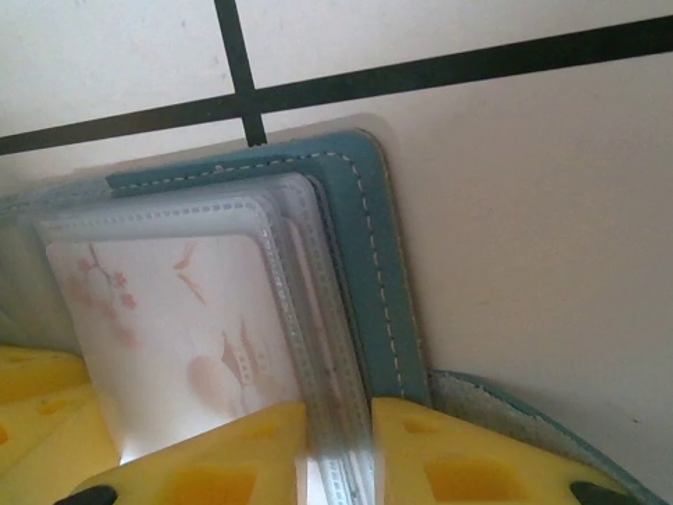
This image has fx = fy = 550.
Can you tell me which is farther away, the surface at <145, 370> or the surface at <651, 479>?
the surface at <145, 370>
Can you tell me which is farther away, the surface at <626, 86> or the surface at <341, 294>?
the surface at <341, 294>
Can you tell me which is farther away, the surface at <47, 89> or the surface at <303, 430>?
the surface at <47, 89>
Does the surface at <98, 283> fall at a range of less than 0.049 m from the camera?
no
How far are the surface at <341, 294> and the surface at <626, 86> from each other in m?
0.048 m
